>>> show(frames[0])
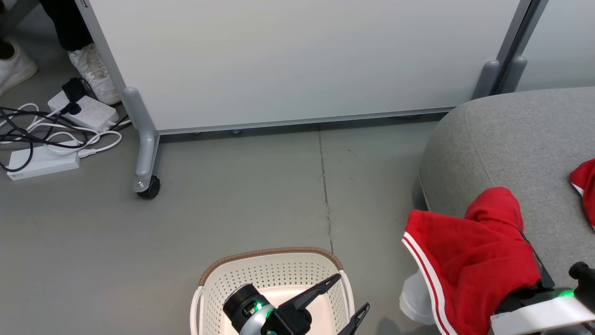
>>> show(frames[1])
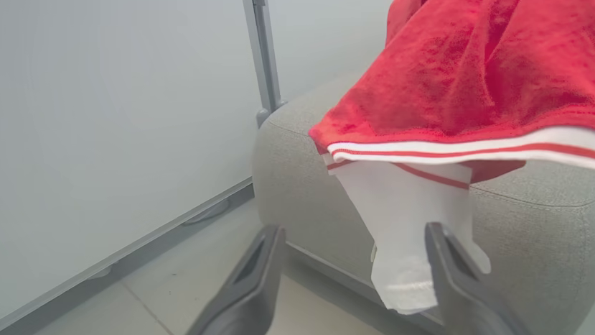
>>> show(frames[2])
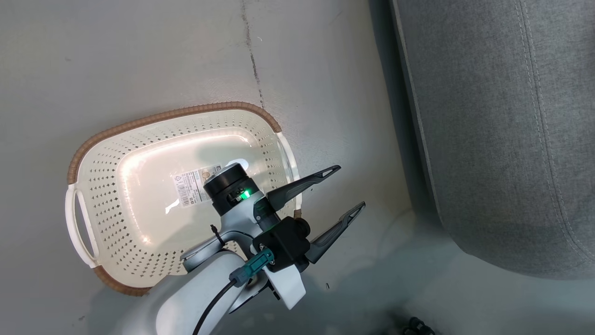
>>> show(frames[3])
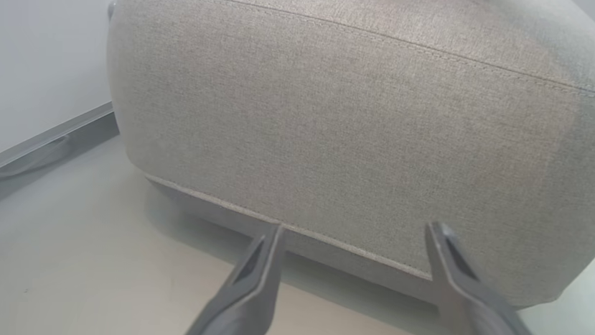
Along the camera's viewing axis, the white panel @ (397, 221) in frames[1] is 20.2 centimetres out.
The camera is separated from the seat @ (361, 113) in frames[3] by 27.6 centimetres.
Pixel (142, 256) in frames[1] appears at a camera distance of 81.1 centimetres.
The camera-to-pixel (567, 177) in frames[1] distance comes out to 33.1 centimetres.
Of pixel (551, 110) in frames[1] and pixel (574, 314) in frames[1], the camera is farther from pixel (574, 314) in frames[1].
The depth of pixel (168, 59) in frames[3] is 34.1 centimetres.
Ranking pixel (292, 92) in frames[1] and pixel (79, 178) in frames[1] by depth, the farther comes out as pixel (292, 92) in frames[1].
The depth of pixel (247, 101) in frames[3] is 31.9 centimetres.
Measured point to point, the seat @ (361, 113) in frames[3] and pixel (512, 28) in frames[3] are 13.6 centimetres apart.
